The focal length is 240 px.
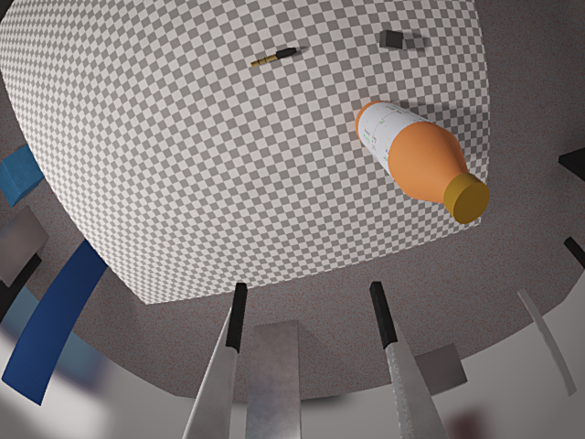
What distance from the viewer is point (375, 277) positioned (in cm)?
153.8

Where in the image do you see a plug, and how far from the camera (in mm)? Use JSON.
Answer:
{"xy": [272, 57], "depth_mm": 218}

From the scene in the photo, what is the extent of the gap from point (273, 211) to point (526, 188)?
1.86m

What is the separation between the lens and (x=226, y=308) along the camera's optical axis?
173.3 centimetres

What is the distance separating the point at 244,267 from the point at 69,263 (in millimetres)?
1212

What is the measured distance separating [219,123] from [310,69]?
0.12 metres

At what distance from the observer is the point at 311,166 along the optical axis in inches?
11.98

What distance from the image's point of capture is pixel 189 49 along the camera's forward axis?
0.697ft

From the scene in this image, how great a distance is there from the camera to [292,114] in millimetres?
265

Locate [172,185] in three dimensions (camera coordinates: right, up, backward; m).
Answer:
(-0.172, 0.049, -0.315)

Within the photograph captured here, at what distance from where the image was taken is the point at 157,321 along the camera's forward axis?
1926 millimetres

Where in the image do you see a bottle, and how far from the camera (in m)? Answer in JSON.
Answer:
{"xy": [422, 159], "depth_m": 0.145}

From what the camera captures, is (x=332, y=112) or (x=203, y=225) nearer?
(x=332, y=112)

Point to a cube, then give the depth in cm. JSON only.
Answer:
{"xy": [390, 39], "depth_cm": 19.3}

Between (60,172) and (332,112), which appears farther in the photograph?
(60,172)

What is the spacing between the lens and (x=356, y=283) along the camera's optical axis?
156.4cm

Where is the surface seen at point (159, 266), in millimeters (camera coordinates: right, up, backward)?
(-256, -91, -412)

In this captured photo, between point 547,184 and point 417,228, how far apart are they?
1.91m

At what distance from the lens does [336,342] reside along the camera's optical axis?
6.874 ft

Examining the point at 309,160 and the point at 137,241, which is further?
the point at 137,241
